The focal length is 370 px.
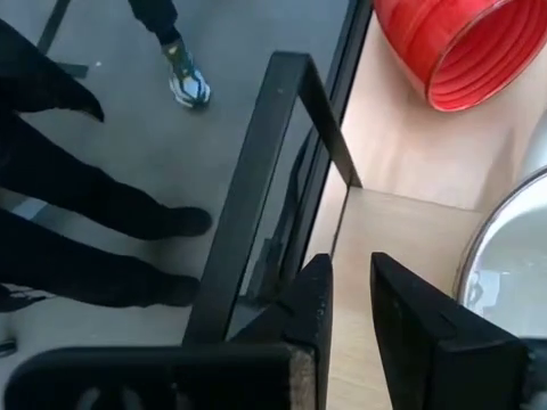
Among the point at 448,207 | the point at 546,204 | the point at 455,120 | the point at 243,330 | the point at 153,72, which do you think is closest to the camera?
the point at 243,330

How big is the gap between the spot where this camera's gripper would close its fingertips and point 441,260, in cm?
11.8

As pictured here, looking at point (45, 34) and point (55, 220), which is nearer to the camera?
point (55, 220)

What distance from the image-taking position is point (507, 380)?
3.8 centimetres

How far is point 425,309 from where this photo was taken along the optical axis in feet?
0.22

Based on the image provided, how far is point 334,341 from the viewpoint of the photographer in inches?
8.17

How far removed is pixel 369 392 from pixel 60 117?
1675 millimetres

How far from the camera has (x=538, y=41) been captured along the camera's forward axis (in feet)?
0.69

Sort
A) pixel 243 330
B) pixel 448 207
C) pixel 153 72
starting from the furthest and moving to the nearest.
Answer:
pixel 153 72, pixel 448 207, pixel 243 330

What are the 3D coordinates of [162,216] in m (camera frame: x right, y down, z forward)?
(-0.348, 0.038, 1.226)

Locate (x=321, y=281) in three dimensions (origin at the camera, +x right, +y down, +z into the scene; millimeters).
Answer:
(11, 17, 83)

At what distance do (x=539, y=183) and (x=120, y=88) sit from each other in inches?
64.05

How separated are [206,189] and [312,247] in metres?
1.05

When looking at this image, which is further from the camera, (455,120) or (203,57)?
(203,57)

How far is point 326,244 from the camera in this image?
0.27m

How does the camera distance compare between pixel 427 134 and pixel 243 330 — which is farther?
pixel 427 134

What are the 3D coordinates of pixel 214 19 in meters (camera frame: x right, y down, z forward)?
(-0.223, -0.718, 1.459)

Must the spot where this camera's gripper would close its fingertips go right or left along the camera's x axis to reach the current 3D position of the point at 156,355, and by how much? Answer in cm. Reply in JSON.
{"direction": "left", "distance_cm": 3.5}

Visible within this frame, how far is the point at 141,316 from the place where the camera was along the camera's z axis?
1.26m

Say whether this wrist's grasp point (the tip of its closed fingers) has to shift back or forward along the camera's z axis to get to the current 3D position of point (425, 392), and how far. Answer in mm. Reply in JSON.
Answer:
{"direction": "back", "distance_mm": 45}

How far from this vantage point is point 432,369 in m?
0.06

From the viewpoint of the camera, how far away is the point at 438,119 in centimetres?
26.1

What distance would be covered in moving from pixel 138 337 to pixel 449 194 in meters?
1.22

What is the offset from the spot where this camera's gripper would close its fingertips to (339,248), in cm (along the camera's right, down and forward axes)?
(1.6, 0.8, 11.1)

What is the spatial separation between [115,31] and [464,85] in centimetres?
167.8

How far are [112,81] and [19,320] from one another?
939 millimetres

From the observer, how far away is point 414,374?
0.07 metres
